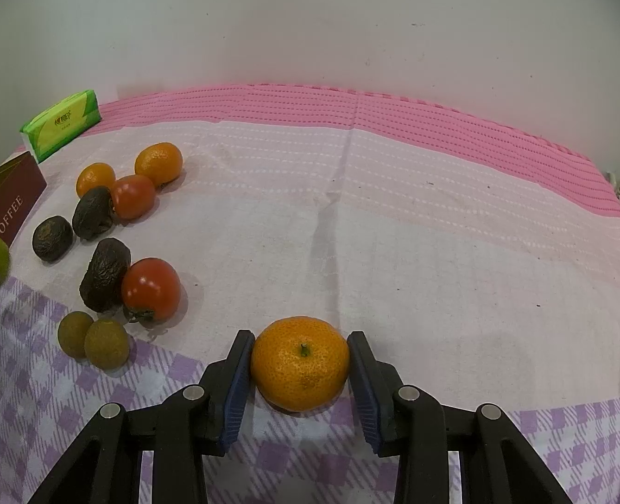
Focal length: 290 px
Operator: Work out how far the orange at [300, 362] is from the camera's viewpoint. (Unit: cm)
Robot: 9.3
Operator: Using depth, how far is the orange at [300, 362] from pixel [140, 100] (cm)?
Robot: 50.3
Operator: please estimate depth for pixel [389, 443]
(Unit: cm)
Robot: 6.1
Operator: Report the depth value at pixel [251, 72]. (Unit: cm)
Robot: 36.5
Operator: Depth ordering question: pixel [319, 218] in front of pixel [500, 468] relative to the camera? (Y/N)
Robot: N
Operator: I'm wondering how far pixel [389, 443] is from pixel [251, 72]. (Unit: cm)
Robot: 45.7
Operator: Is it the case that pixel [458, 344] is closer to the camera than pixel [140, 100]? (Y/N)
Robot: Y
